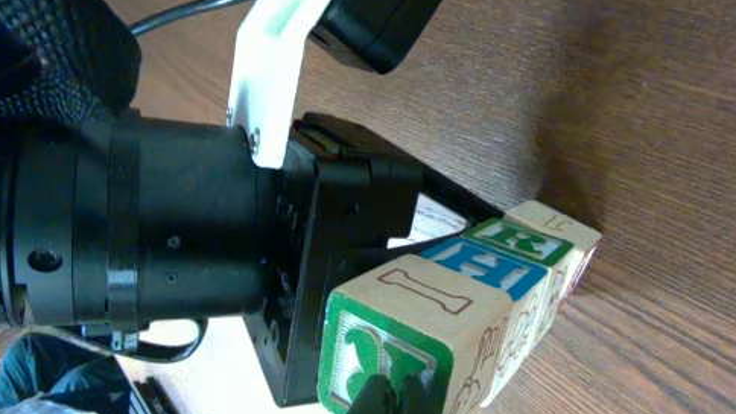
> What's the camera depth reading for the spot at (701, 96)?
approx. 15.5 cm
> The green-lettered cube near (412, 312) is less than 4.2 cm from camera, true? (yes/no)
no
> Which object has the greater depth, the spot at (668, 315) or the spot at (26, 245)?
the spot at (668, 315)
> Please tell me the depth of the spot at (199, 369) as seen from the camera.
approx. 45.3 cm
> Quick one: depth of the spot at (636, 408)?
approx. 17.5 cm
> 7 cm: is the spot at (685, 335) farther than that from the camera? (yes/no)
yes
